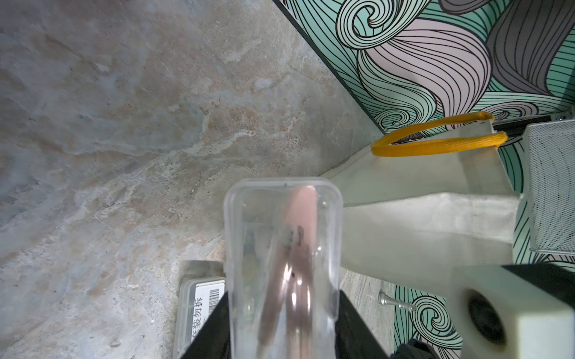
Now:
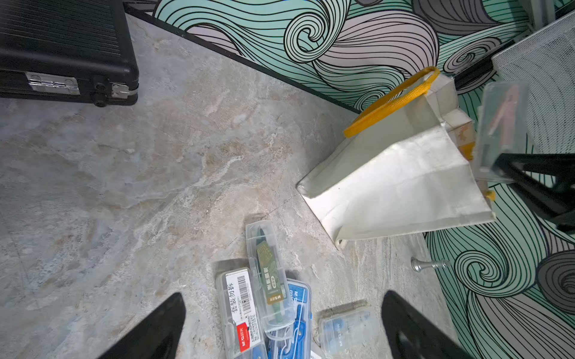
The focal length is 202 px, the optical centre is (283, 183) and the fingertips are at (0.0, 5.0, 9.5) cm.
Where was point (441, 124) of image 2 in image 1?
[520, 196]
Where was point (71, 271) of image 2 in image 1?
out of view
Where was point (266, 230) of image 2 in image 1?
[258, 236]
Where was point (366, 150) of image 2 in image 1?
[394, 178]
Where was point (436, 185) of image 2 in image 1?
[463, 250]
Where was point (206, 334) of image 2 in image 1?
[149, 355]
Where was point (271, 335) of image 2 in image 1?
out of view
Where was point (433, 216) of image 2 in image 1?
[446, 279]
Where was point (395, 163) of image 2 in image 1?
[427, 210]
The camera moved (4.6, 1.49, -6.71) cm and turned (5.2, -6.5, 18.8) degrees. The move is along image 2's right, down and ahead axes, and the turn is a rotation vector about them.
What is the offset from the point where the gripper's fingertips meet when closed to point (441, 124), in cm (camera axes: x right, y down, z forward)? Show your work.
Same point in image 1: (520, 196)
Lens distortion: small
Corrected for the turn = (520, 196) rotated by (-5.2, 6.5, -18.8) degrees = (573, 125)
Shift in x = 573 - 441 = 132 px
Pixels from centre = 573 - 283 = 290 px
Depth = (focal length * move right - pixels from centre * move ahead) / shift = (202 * 4.6 - 290 * (-6.71)) / 132 = (929.2 - (-1945.9)) / 132 = 2875.1 / 132 = 21.8 cm
Right of the camera: about 17.1 cm
Down from the camera: about -6.0 cm
Offset = (right, down, depth) - fingertips = (17.1, -6.0, 21.8) - (0.0, 5.0, 9.5) = (17.1, -11.0, 12.3) cm
Between the fingers? no
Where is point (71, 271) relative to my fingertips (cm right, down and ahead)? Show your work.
Same point in image 1: out of view, so can't triangulate
Estimated depth: about 18.8 cm
Right of the camera: about -19.8 cm
Down from the camera: about 7.7 cm
Offset = (right, down, depth) - fingertips = (-19.8, 7.7, 18.8) - (0.0, 5.0, 9.5) = (-19.8, 2.7, 9.3) cm
Between the fingers? no
